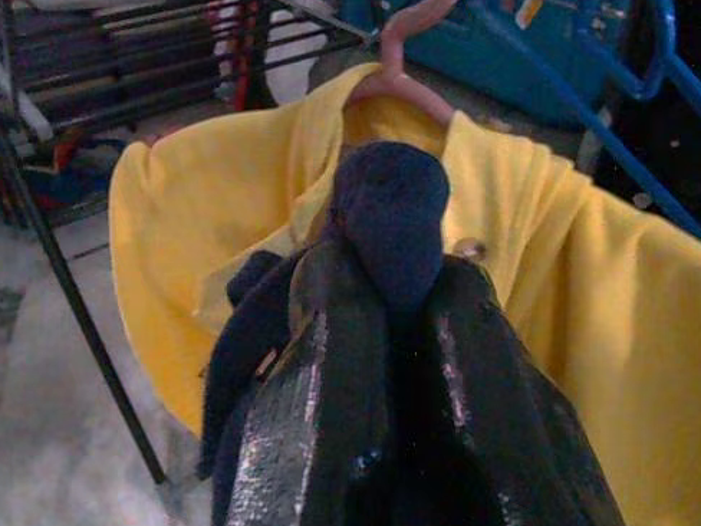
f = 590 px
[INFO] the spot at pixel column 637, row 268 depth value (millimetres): 194
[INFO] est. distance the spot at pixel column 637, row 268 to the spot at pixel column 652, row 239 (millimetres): 11
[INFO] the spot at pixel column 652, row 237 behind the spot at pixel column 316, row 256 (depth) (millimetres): 107
